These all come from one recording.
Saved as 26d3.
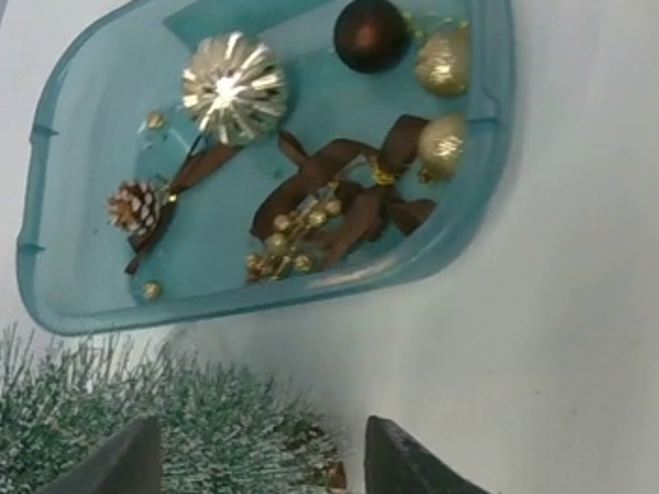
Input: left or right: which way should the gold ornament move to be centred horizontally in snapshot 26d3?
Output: left
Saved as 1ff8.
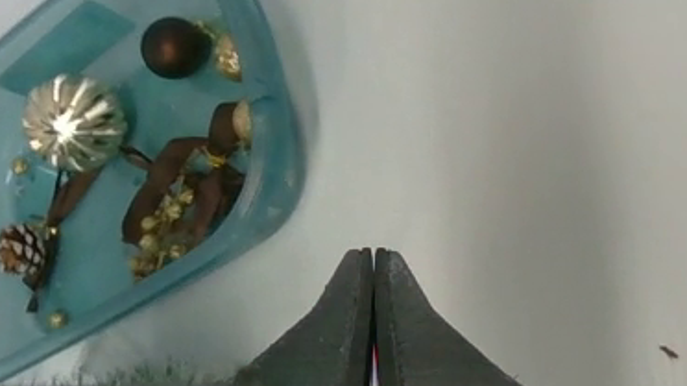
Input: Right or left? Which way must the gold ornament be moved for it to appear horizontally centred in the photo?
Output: right
